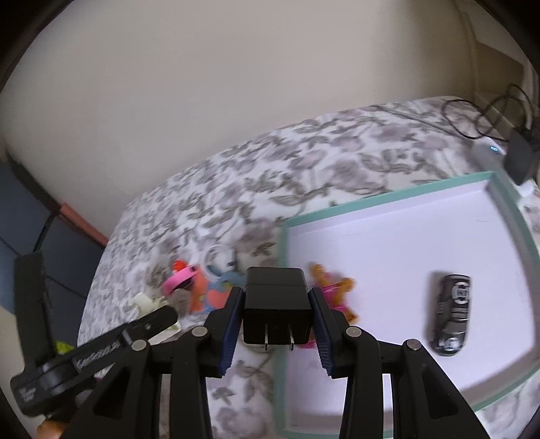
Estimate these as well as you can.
**Question:** is the black plug adapter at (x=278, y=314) left or right of the pink toy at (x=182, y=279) in this picture?
**Answer:** Right.

**Question:** Looking at the gripper camera image, is the black plug adapter narrower than 2 centimetres? Reply YES or NO.
**Answer:** NO.

**Question:** To get to the pink toy, which way along the depth axis does the black plug adapter move, closer to the camera or farther from it?
**Answer:** Farther.

